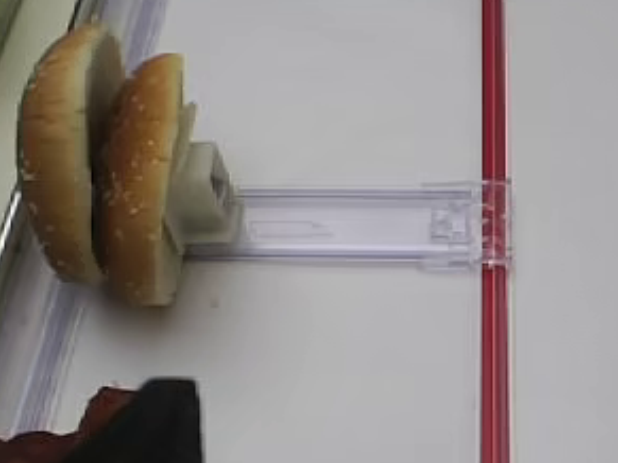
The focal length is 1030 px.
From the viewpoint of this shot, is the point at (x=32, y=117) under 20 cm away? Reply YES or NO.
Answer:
NO
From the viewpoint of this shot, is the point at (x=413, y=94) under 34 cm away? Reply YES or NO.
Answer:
NO
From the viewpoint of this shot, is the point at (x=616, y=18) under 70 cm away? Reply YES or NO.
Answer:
YES
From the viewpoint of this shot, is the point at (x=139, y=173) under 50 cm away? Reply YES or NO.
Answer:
YES
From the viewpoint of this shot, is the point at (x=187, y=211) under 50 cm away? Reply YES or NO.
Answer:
YES
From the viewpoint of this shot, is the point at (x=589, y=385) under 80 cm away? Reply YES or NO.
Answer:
YES
